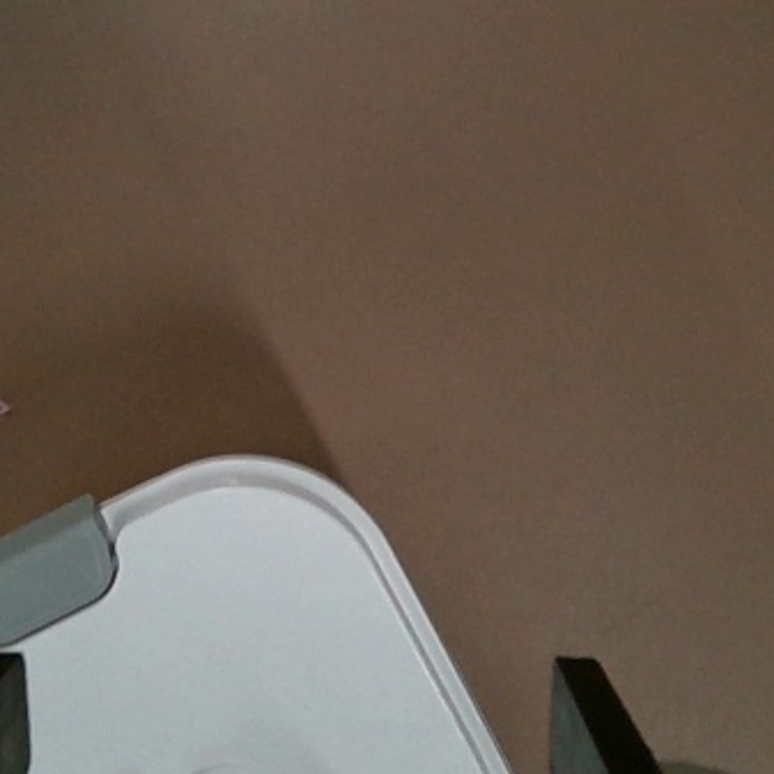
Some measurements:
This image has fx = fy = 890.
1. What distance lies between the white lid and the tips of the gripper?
Close to 6.2 inches.
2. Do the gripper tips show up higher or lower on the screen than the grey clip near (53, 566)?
The gripper tips are lower in the shot.
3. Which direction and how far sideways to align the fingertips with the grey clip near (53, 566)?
Should be 3.6 inches to the left.
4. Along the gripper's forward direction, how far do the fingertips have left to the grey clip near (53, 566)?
Something like 5.5 inches.
